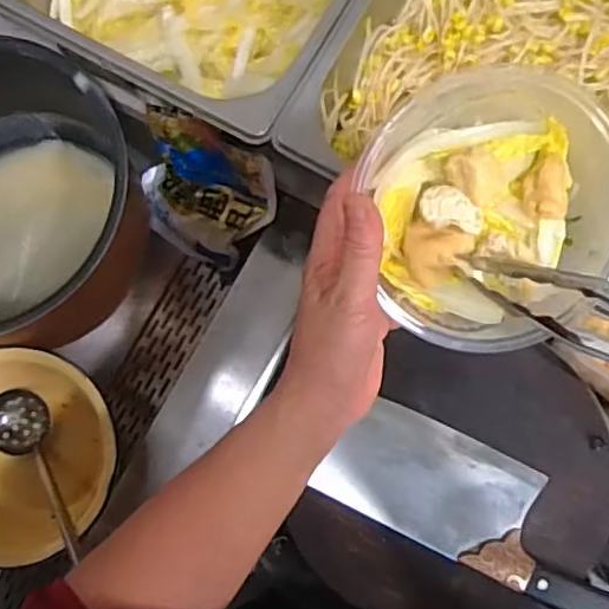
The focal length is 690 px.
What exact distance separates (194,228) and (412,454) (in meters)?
0.273

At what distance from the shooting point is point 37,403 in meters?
0.603

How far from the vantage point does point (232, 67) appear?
1.916ft

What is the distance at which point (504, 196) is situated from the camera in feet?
1.302

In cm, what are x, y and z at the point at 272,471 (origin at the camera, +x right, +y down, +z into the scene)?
(-1.8, 9.2, 36.6)

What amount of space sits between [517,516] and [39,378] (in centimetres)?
41.1

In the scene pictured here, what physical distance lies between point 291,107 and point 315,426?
23.9 centimetres

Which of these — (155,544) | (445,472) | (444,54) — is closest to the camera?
(155,544)

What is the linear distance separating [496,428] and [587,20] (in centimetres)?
32.6

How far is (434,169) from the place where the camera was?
0.399 meters

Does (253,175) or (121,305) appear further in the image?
(121,305)

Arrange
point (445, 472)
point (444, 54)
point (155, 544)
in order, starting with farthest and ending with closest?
point (444, 54) → point (445, 472) → point (155, 544)

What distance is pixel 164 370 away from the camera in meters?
0.619

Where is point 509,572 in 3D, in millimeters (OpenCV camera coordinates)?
(147, 195, 485)

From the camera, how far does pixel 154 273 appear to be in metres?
0.671

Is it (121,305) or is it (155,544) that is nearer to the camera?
(155,544)

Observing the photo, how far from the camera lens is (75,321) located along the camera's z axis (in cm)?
58.0

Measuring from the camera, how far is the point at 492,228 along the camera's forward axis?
39.0 cm

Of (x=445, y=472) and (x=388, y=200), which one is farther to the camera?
(x=445, y=472)

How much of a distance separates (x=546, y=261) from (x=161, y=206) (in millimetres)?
356

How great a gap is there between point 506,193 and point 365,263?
0.102 metres

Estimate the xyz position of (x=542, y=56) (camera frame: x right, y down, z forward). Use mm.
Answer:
(184, -191, 570)

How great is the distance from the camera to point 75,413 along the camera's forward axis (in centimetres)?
61.4
